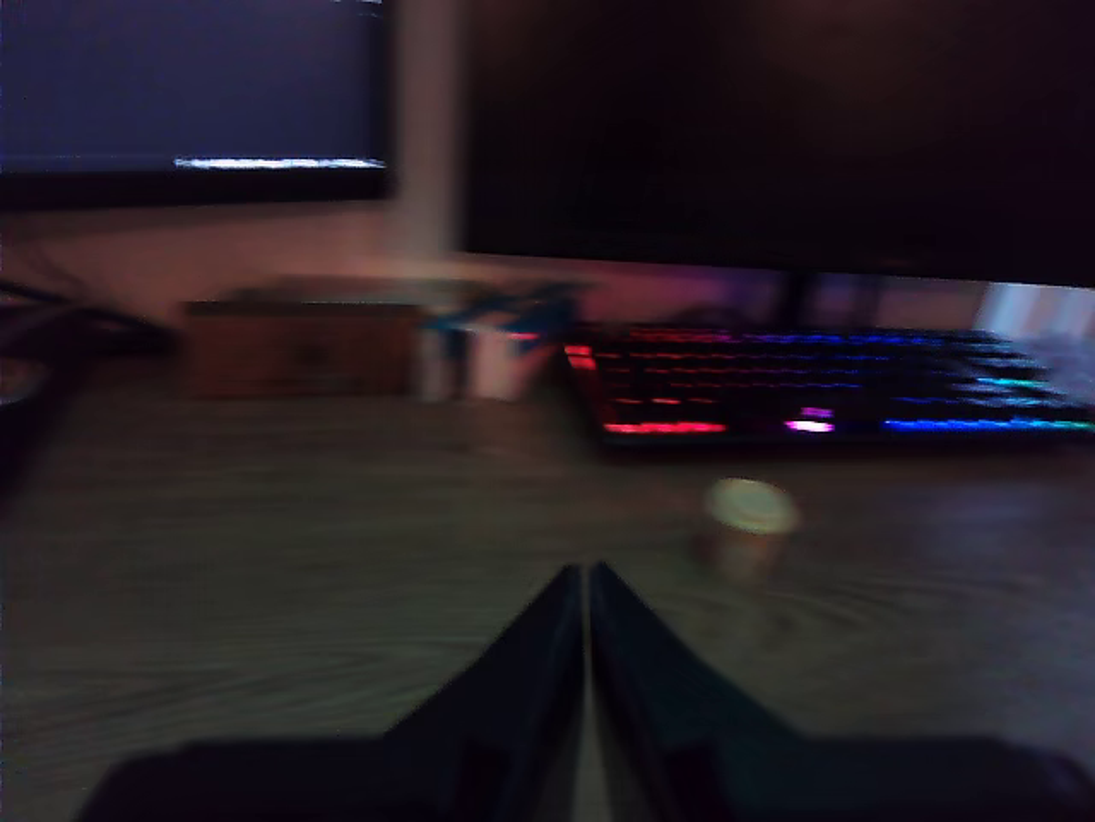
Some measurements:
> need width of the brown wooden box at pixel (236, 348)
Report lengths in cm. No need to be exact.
6 cm
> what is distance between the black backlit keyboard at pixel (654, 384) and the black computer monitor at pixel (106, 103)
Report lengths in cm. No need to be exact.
33 cm
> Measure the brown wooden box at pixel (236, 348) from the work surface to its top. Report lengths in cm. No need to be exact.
5 cm
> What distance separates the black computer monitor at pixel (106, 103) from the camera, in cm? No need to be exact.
38 cm
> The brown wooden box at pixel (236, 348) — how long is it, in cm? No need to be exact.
14 cm
